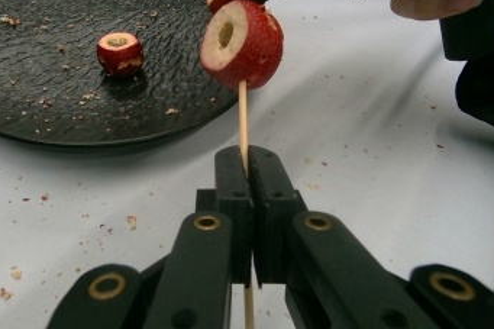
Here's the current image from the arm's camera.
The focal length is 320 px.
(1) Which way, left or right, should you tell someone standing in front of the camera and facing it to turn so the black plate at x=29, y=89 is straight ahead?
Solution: Right.
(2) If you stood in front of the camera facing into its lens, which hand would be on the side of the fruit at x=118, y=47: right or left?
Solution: Right.
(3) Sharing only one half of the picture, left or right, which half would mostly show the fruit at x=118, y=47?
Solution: Left.
